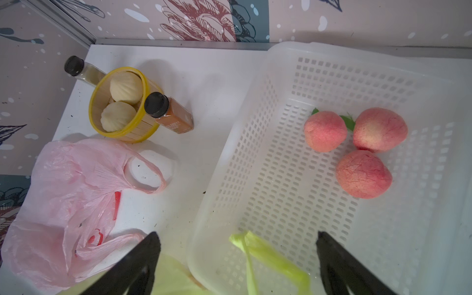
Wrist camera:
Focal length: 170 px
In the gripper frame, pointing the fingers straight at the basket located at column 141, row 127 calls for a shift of 22.0 centimetres left and 4.6 centimetres down.
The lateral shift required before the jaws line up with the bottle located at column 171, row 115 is 12.6 centimetres left.
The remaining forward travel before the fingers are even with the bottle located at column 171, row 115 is 23.9 centimetres.
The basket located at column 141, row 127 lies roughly 36.8 centimetres from the fingertips.
